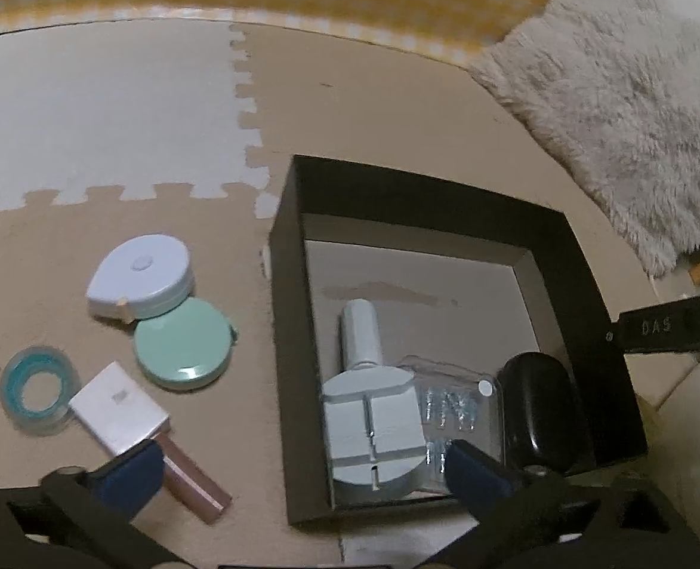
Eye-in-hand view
Of the pair the spot at pixel x=243, y=135 and the spot at pixel x=232, y=39, the one farther out is the spot at pixel x=232, y=39.
Between the spot at pixel x=222, y=174 and the spot at pixel x=22, y=384, the distance is 19.3 cm.
From the viewpoint of this photo, the spot at pixel x=19, y=331 is 19.2 cm away.
Judging by eye, the spot at pixel x=222, y=174 is 30.1 cm from the camera.
The spot at pixel x=121, y=25 has a depth from the camera of 38.9 cm.
From the lens, the spot at pixel x=22, y=384 is about 17.5 cm away.
From the viewpoint of this photo, the spot at pixel x=167, y=320 is 21.2 cm away.
